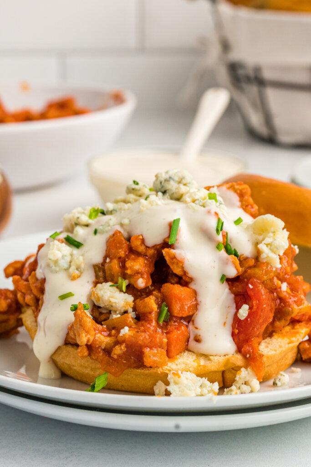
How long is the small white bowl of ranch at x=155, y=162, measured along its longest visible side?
Looks like 113mm.
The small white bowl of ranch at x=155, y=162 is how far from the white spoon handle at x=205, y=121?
I get 51mm.
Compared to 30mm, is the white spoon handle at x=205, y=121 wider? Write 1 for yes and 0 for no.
0
